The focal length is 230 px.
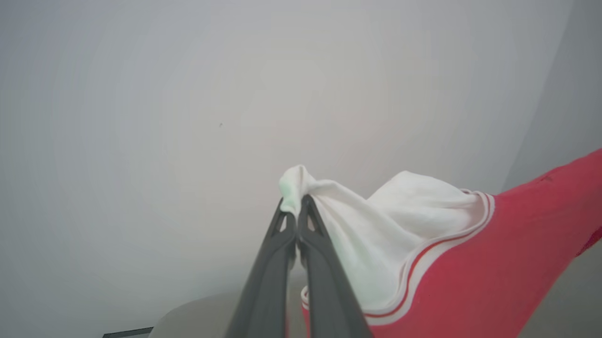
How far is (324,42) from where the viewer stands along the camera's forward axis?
35.3 centimetres

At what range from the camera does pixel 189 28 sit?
1.055 feet

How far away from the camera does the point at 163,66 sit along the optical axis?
1.106 ft

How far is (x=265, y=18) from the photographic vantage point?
34.1cm

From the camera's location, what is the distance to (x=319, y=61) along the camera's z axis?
0.370m

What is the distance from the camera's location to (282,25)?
1.124ft

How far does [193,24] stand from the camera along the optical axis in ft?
1.055

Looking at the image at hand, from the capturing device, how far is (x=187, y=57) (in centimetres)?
33.5

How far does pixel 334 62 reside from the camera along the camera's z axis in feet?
1.222
